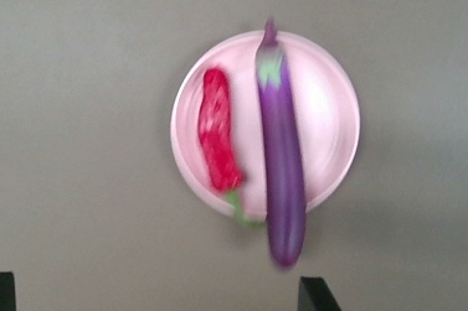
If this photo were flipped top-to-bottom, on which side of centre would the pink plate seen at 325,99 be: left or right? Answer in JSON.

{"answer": "right"}

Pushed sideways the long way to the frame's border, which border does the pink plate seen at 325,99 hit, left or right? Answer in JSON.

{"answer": "left"}

